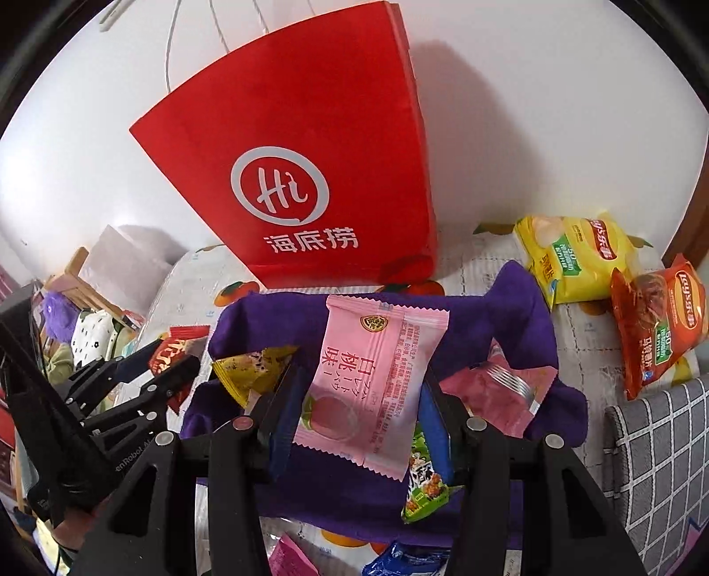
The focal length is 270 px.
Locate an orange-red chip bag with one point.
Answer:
(656, 324)

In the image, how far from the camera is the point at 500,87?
0.182 metres

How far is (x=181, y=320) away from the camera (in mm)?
369

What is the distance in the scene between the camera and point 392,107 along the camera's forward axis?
0.131 m

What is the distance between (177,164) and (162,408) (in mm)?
193

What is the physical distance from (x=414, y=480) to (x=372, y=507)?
54 millimetres

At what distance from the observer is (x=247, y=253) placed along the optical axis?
0.947 ft

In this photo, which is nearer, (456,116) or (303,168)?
(303,168)

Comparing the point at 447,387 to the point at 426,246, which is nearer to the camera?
the point at 447,387

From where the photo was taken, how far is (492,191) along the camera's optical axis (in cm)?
29.1

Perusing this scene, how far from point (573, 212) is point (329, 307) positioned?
36.5 cm

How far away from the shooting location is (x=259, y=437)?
72mm

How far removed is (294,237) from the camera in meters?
0.250

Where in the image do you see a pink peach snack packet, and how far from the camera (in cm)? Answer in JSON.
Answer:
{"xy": [372, 381], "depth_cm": 10.5}

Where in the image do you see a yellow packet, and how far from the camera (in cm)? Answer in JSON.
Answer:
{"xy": [248, 372], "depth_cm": 22.4}

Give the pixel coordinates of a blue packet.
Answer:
[408, 558]

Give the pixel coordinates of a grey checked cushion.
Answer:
(656, 465)

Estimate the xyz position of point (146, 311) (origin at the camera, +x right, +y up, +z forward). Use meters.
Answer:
(-0.462, -0.020, 0.457)

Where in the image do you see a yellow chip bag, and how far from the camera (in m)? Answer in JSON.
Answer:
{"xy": [572, 257], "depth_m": 0.210}

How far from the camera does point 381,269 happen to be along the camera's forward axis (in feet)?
0.908

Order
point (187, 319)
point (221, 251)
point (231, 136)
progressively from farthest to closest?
point (221, 251), point (187, 319), point (231, 136)

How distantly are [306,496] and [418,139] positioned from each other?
0.941 feet

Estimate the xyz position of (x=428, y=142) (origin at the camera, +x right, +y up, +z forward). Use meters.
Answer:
(0.076, 0.177, 0.260)
